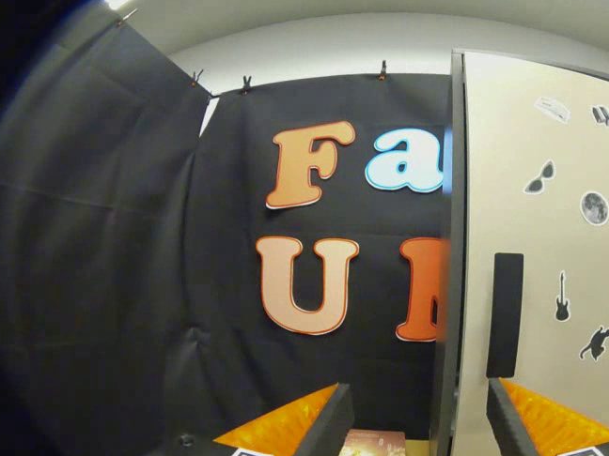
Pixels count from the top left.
Question: Does the point at x=381, y=291 or the point at x=597, y=227 sit farther from the camera?
Answer: point at x=381, y=291

Question: Determine whether the point at x=312, y=263 is located at a distance greater than 1.2 m from the camera. Answer yes or no.
Answer: no

Question: Which is at a greater distance from the camera, the point at x=225, y=415 or the point at x=256, y=54?
Answer: point at x=256, y=54

Question: Check whether the distance from the camera to the point at x=476, y=433 exceeds 0.5 m. Answer yes or no.
Answer: no

Question: Would the point at x=175, y=254 be more than 0.6 m from the camera in this shot? Answer yes or no.
Answer: yes

Question: Find the distance between the point at x=381, y=291 and the point at x=256, y=54. Give it in meters. Just the number.
Answer: 1.682

Question: Checking: how far is the point at x=476, y=433 from the point at x=175, y=254? Give it in meters. Just the number.
Answer: 0.911

